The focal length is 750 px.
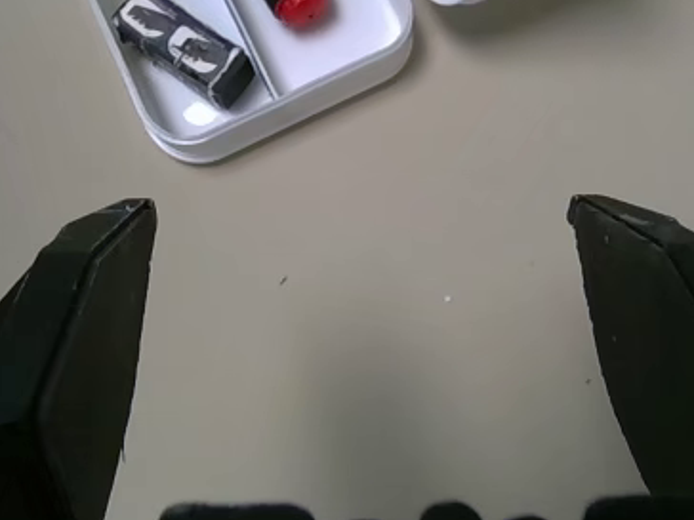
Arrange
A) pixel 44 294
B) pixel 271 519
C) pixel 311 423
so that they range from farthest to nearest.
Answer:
1. pixel 311 423
2. pixel 44 294
3. pixel 271 519

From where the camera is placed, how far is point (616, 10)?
0.727ft

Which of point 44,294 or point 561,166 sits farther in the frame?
point 561,166

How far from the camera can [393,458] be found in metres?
0.206

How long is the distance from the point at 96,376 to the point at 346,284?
121 mm

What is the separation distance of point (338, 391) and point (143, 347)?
5.6 centimetres

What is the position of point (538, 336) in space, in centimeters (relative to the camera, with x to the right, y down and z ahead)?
(5.1, 2.0, 20.9)

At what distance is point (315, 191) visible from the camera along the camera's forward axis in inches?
8.57

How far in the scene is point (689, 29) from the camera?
0.219 meters

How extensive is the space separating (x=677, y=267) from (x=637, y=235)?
0.010m

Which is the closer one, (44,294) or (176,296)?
(44,294)

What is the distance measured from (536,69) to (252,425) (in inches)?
5.12

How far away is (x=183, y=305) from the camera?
0.702 ft

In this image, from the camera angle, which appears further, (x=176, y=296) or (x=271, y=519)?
(x=176, y=296)

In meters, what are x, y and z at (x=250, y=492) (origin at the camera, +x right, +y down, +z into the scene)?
(-0.026, 0.061, 0.206)

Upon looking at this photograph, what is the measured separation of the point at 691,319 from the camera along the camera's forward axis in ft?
0.296

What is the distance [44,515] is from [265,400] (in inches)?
4.83

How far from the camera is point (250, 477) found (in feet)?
0.677

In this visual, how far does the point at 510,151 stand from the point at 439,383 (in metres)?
0.068

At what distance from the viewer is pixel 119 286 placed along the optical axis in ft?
0.350

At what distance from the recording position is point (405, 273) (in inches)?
8.38

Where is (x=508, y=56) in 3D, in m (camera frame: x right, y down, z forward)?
(0.048, -0.061, 0.222)

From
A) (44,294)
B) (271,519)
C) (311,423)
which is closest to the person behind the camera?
(271,519)
